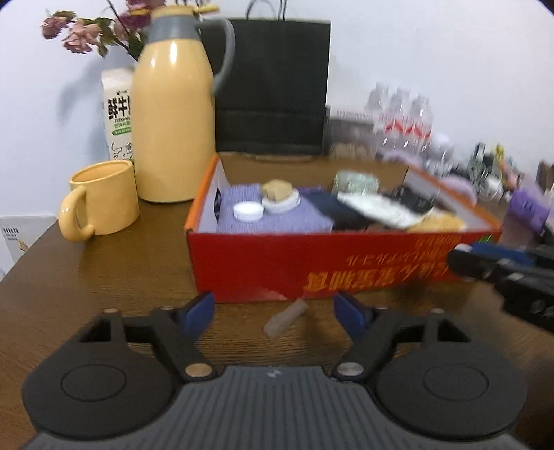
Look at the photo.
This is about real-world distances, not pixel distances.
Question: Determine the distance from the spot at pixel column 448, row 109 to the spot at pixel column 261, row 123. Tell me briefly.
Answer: roughly 22 in

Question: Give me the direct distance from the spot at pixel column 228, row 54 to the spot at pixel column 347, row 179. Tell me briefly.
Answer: Approximately 10 in.

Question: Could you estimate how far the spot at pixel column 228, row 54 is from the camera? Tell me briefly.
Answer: Roughly 12 in.

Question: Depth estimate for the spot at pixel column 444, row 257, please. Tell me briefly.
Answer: About 8 in.

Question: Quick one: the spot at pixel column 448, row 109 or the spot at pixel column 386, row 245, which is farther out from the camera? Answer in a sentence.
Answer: The spot at pixel column 448, row 109 is the more distant one.

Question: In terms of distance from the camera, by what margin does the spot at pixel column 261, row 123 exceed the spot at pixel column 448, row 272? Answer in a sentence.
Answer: The gap is 10 in.

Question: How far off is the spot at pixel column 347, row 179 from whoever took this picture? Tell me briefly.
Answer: About 14 in from the camera.

